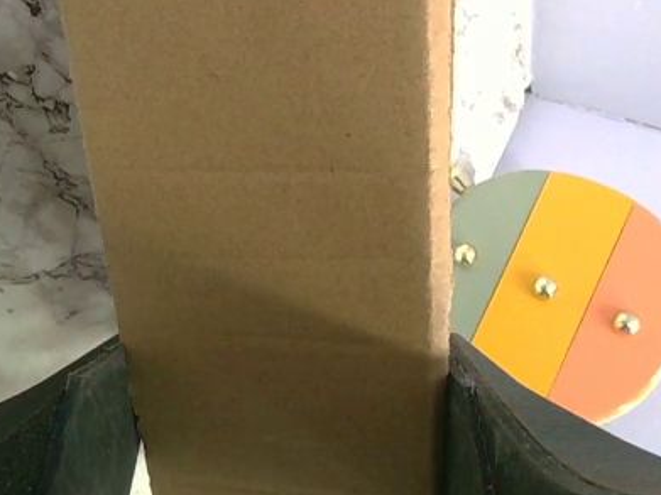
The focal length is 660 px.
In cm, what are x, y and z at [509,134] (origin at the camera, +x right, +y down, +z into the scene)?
(23.8, -15.0, 88.6)

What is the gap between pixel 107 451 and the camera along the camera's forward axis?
0.113m

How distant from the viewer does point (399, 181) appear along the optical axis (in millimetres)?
109

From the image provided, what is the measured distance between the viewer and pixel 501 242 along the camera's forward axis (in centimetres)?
61.4

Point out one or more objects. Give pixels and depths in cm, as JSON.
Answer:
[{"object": "cardboard panel", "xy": [264, 186], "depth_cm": 11.3}]

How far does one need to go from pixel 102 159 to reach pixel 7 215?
0.420 feet

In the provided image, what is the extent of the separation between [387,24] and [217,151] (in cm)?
3.5

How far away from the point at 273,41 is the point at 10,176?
15.0 cm

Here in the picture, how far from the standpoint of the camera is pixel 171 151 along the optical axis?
0.373 feet

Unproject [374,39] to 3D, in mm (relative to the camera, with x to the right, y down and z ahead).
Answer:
(7, -32, 103)

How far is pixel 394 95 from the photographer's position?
105mm

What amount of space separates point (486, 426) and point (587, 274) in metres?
0.528

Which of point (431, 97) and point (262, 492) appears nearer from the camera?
point (431, 97)

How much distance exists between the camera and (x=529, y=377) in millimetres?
589

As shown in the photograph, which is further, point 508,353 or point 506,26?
point 506,26

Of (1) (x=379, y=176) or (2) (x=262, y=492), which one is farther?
(2) (x=262, y=492)

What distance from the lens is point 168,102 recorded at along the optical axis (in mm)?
111

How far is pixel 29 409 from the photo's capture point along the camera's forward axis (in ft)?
0.310
